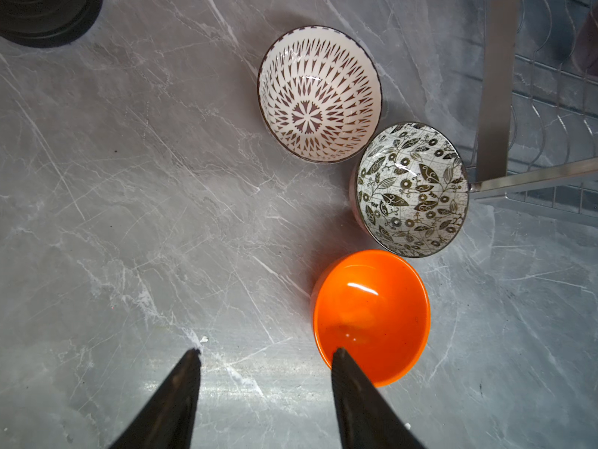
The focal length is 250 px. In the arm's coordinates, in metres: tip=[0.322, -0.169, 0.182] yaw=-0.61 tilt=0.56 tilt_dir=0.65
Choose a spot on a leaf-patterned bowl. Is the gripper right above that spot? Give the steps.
Leaf-patterned bowl: pixel (412, 190)
Where the gripper would land: (237, 284)
Gap right in the image ~ 0.189 m
Gap up in the image ~ 0.092 m
Image right, in the arm's axes = (cos(yaw), sin(yaw)) = (cos(-0.61), sin(-0.61)) = (0.820, -0.573)
Image up, in the arm's axes = (-sin(yaw), cos(yaw)) = (0.573, 0.820)
Move = gap right * image right + gap up * image up = 0.189 * (0.820, -0.573) + 0.092 * (0.573, 0.820) = (0.208, -0.033) m
New position = tip + move = (0.322, -0.169) + (0.208, -0.033) = (0.530, -0.202) m
Length of the move = sqrt(0.208**2 + (-0.033)**2) = 0.211 m
Lined up (within 0.02 m)? 0.211 >= 0.02, so no
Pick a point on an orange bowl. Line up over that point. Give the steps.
Orange bowl: pixel (372, 311)
Where the gripper would land: (237, 284)
Gap right in the image ~ 0.136 m
Gap up in the image ~ -0.027 m
Image right, in the arm's axes = (cos(yaw), sin(yaw)) = (cos(-0.61), sin(-0.61)) = (0.820, -0.573)
Image up, in the arm's axes = (-sin(yaw), cos(yaw)) = (0.573, 0.820)
Move = gap right * image right + gap up * image up = 0.136 * (0.820, -0.573) + (-0.027) * (0.573, 0.820) = (0.096, -0.100) m
New position = tip + move = (0.322, -0.169) + (0.096, -0.100) = (0.418, -0.269) m
Length of the move = sqrt(0.096**2 + (-0.100)**2) = 0.139 m
Lined up before moving (within 0.02 m)? 0.139 >= 0.02, so no
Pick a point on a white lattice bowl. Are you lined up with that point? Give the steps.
White lattice bowl: pixel (318, 93)
Where the gripper would land: (237, 284)
Gap right in the image ~ 0.081 m
Gap up in the image ~ 0.183 m
Image right, in the arm's axes = (cos(yaw), sin(yaw)) = (cos(-0.61), sin(-0.61)) = (0.820, -0.573)
Image up, in the arm's axes = (-sin(yaw), cos(yaw)) = (0.573, 0.820)
Move = gap right * image right + gap up * image up = 0.081 * (0.820, -0.573) + 0.183 * (0.573, 0.820) = (0.171, 0.104) m
New position = tip + move = (0.322, -0.169) + (0.171, 0.104) = (0.493, -0.065) m
Length of the move = sqrt(0.171**2 + 0.104**2) = 0.200 m
Lined up (within 0.02 m)? 0.200 >= 0.02, so no
